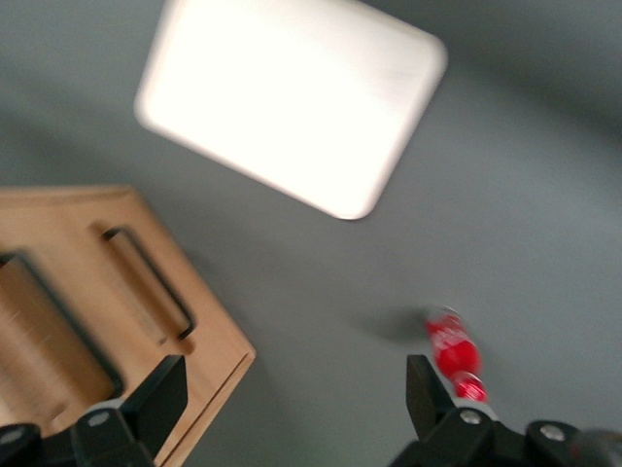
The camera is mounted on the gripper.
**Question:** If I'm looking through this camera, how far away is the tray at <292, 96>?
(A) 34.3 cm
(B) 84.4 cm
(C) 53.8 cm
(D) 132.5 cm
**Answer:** C

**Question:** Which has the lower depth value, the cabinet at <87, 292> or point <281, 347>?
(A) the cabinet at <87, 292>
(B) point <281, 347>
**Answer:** A

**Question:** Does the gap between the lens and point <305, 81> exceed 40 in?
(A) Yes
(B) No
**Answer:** B

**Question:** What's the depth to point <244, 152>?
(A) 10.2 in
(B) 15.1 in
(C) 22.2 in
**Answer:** C

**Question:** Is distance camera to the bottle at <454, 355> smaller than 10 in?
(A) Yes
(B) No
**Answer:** B

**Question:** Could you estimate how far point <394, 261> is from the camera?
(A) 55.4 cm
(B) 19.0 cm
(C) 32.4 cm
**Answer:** A

